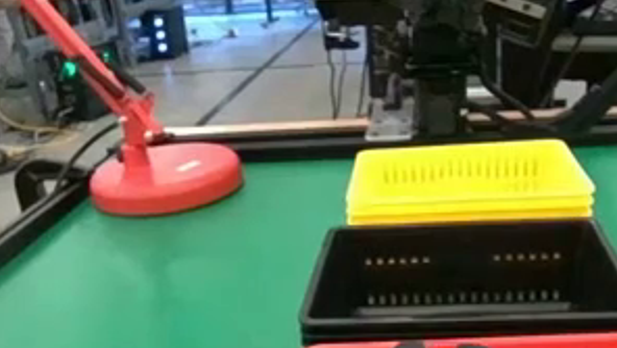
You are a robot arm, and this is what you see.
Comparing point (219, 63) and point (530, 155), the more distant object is point (219, 63).
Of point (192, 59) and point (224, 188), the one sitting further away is point (192, 59).
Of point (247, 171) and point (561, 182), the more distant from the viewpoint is point (247, 171).
